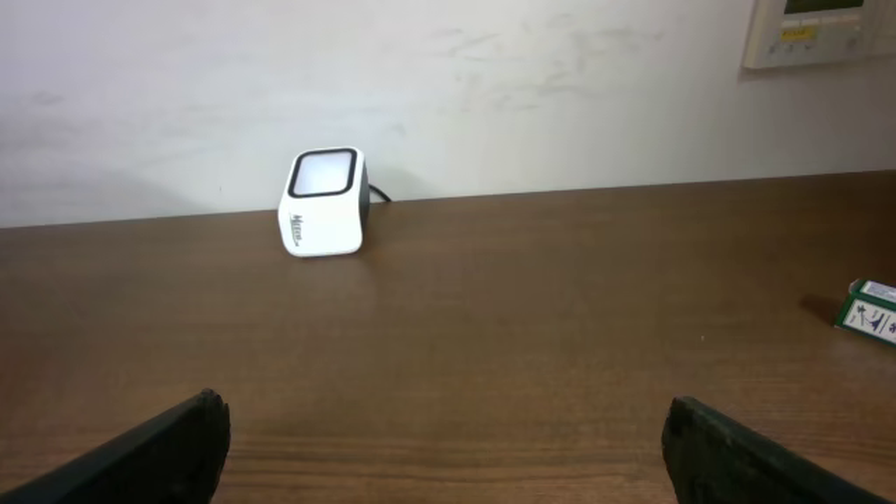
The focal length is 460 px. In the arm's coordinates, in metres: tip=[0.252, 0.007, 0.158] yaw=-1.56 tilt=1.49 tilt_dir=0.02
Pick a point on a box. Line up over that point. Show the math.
Box: at (865, 317)
Where the gripper would land: below the image
Error right in the image ≈ 0.290 m
Error up in the image ≈ 0.199 m
Image right, in the arm's axes = (cos(yaw), sin(yaw)) = (cos(-1.56), sin(-1.56)) = (0.011, -1.000)
Image up, in the arm's axes = (-sin(yaw), cos(yaw)) = (1.000, 0.011)
Move = error right × image right + error up × image up = 0.290 × (0.011, -1.000) + 0.199 × (1.000, 0.011) = (0.202, -0.288) m
Target = tip + move = (0.252, 0.007) + (0.202, -0.288) = (0.454, -0.281) m
Length of the move = √(0.202² + (-0.288)²) = 0.352 m
Lined up to begin with (within 0.02 m)? 0.352 ≥ 0.02, so no
